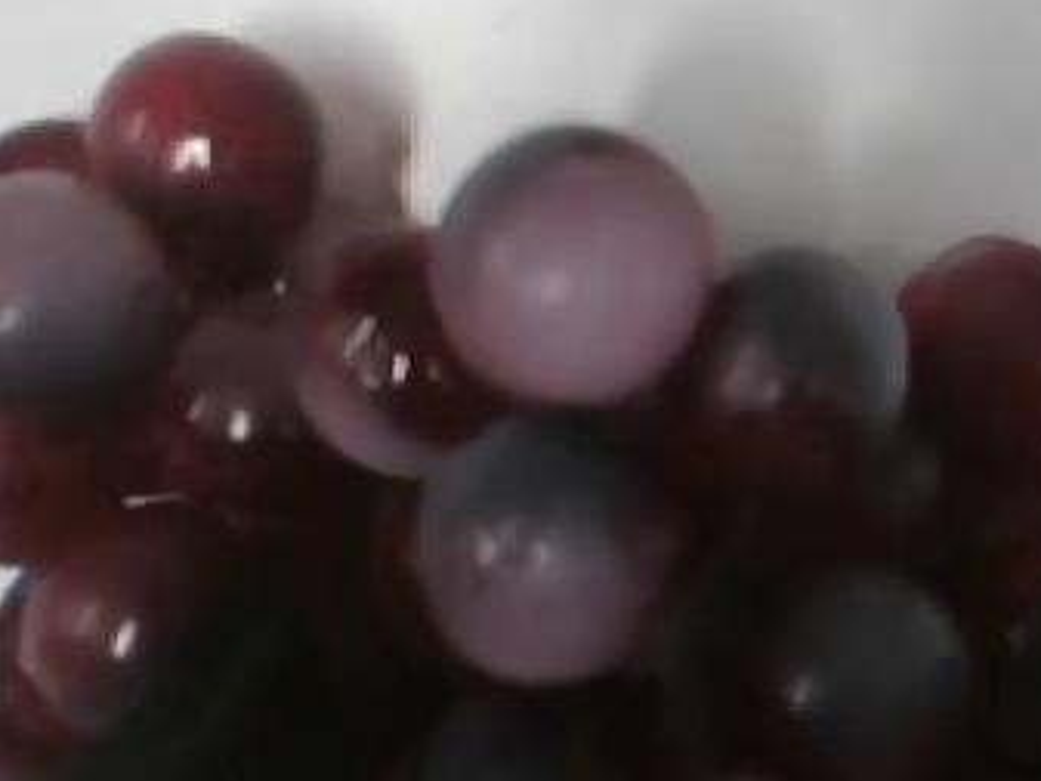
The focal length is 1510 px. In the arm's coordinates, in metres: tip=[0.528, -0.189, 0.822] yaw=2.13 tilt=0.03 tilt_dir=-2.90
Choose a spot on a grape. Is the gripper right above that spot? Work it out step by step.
Grape: pixel (548, 560)
Going straight down, the gripper lands at: (730, 721)
Offset right in the picture ≈ -0.012 m
Offset up in the picture ≈ 0.024 m
Picture right, in the arm's axes = (cos(yaw), sin(yaw)) = (cos(2.13), sin(2.13)) = (-0.531, 0.848)
Picture up, in the arm's axes = (-sin(yaw), cos(yaw)) = (-0.848, -0.531)
Move = offset right × picture right + offset up × picture up = -0.012 × (-0.531, 0.848) + 0.024 × (-0.848, -0.531) = (-0.014, -0.023) m
Target = tip + move = (0.528, -0.189) + (-0.014, -0.023) = (0.514, -0.212) m
Length of the move = √((-0.014)² + (-0.023)²) = 0.027 m
Lined up (within 0.02 m)? 0.027 ≥ 0.02, so no
